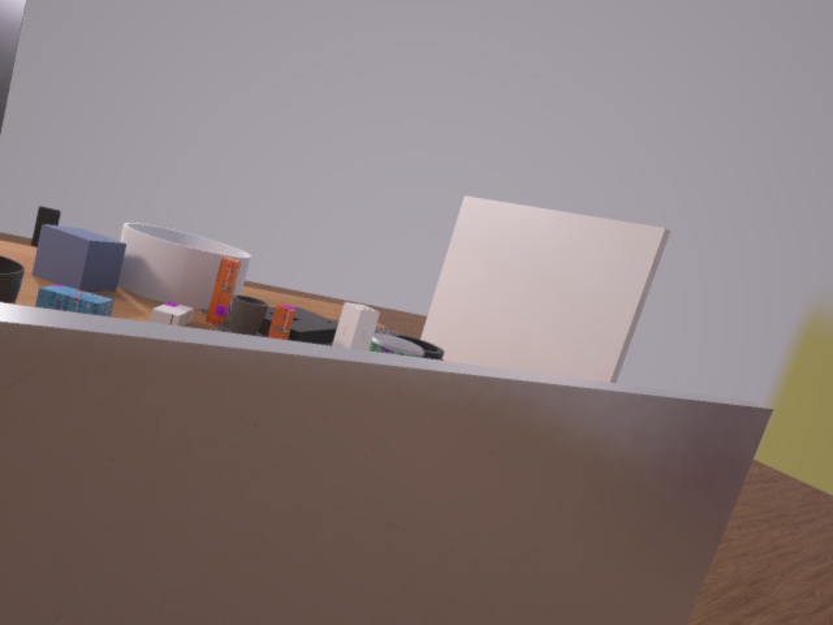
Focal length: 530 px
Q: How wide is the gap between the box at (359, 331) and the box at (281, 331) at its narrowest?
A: 6 centimetres.
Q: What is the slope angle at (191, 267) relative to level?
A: 89°.
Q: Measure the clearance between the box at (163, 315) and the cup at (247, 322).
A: 5 centimetres.
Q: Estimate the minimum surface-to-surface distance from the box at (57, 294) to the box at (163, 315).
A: 4 centimetres.
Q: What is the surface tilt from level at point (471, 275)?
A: 90°.
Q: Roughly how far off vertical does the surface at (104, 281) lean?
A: 0°.
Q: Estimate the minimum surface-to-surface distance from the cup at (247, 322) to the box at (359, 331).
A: 9 centimetres.
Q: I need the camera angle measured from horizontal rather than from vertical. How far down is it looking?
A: 7°.
